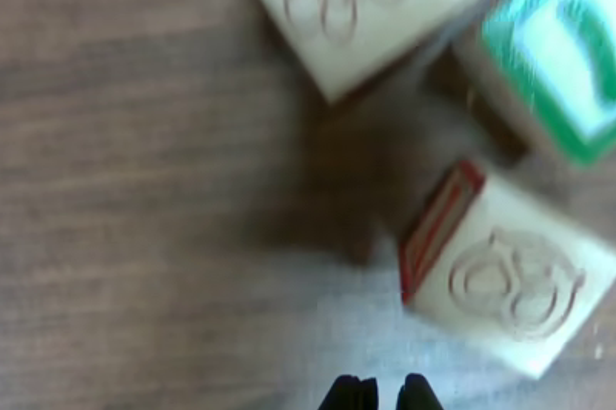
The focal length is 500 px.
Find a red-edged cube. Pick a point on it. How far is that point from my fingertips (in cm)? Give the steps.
Where the fingertips would meet: pixel (363, 403), depth ~ 9.5 cm
Red-edged cube: pixel (513, 270), depth ~ 9.0 cm
Forward = object depth - fingertip depth = 9.0 - 9.5 = -0.5 cm
Right of the fingertips ~ 2.7 cm
Down from the fingertips ~ -2.6 cm
Total distance = sqrt(forward**2 + right**2 + down**2) = sqrt((-0.5)**2 + 2.7**2 + (-2.6)**2) = 3.8 cm
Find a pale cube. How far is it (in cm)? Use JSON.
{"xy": [353, 3], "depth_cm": 7.7}
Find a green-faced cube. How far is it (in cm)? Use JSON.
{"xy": [601, 42], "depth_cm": 7.8}
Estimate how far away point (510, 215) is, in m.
0.087
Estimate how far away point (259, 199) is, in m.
0.118
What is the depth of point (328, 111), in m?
0.112
